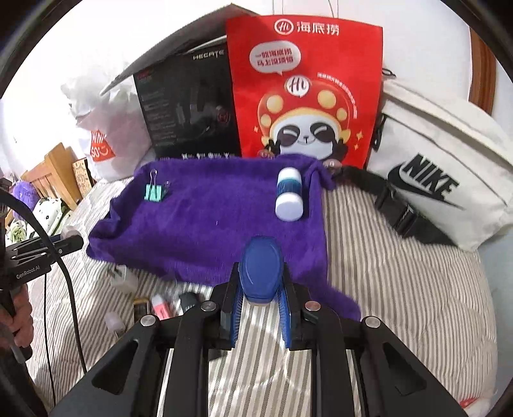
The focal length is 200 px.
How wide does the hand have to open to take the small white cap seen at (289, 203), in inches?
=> 1.4 inches.
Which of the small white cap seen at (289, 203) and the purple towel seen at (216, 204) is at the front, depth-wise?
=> The small white cap.
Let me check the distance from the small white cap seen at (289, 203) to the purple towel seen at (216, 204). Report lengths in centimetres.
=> 11.6 centimetres.
